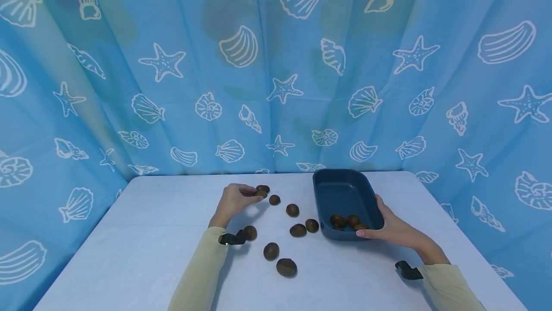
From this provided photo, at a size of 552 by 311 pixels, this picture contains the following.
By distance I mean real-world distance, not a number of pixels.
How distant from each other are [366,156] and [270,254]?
0.47m

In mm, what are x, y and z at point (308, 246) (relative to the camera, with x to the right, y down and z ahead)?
(94, 251, 538)

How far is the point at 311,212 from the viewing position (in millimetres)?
629

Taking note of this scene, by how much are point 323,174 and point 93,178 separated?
667mm

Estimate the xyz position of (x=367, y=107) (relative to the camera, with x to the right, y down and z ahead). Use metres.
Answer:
(0.277, -0.154, 0.614)

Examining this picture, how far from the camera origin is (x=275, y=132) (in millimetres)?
662

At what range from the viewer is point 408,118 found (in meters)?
0.64

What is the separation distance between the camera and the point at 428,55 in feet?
1.72

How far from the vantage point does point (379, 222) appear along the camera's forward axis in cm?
59.1

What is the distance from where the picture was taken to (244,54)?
1.652 feet

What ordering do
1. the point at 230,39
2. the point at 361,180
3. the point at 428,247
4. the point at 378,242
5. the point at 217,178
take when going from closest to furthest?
the point at 428,247
the point at 230,39
the point at 378,242
the point at 361,180
the point at 217,178

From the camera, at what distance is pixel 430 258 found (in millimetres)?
418

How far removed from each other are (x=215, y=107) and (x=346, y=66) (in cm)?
36.6

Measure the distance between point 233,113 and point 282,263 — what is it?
45.2cm

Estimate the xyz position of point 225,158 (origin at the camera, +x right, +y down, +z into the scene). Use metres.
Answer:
(-0.155, 0.007, 0.725)

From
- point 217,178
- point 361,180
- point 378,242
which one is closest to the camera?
point 378,242

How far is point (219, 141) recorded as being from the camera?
68.3 centimetres

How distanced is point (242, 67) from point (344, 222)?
0.52 meters

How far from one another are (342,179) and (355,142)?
0.14 m

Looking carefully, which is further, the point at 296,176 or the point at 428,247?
the point at 296,176

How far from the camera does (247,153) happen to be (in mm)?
722

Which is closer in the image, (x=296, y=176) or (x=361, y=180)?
(x=361, y=180)
